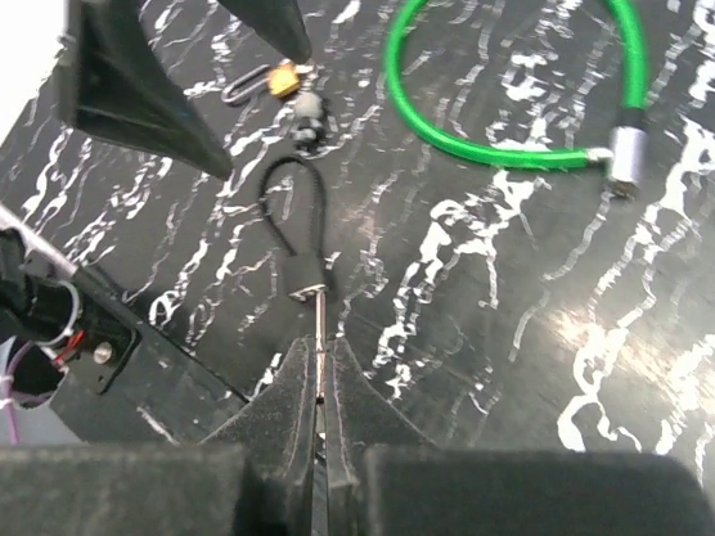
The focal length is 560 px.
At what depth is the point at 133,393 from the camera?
49.2 cm

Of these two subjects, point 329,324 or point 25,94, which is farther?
point 25,94

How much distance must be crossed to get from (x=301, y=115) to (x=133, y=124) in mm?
251

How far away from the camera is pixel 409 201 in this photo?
44.5cm

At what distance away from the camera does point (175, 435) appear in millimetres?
463

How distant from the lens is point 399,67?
48.6cm

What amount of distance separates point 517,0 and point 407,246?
0.222m

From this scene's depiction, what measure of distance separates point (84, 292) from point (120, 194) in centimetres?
10.9

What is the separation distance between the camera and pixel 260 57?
21.73 inches

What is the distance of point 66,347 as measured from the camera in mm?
523

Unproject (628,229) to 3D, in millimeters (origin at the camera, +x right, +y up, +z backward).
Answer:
(179, 25, -379)

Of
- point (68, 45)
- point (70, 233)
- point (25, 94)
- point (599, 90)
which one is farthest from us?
point (25, 94)

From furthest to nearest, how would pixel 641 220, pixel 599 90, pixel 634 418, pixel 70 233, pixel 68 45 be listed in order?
1. pixel 70 233
2. pixel 599 90
3. pixel 641 220
4. pixel 634 418
5. pixel 68 45

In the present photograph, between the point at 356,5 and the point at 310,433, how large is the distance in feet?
1.696

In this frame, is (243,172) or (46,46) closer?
(243,172)

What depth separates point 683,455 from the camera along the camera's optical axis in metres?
0.330

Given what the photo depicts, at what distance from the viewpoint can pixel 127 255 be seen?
54.3cm

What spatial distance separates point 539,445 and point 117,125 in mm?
310

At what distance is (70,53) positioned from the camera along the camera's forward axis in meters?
0.211

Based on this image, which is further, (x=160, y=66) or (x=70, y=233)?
(x=70, y=233)

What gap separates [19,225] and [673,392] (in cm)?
65.5

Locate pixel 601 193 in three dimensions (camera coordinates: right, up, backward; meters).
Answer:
(0.167, 0.051, -0.392)

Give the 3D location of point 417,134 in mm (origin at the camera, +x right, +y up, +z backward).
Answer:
(48, 109, -460)
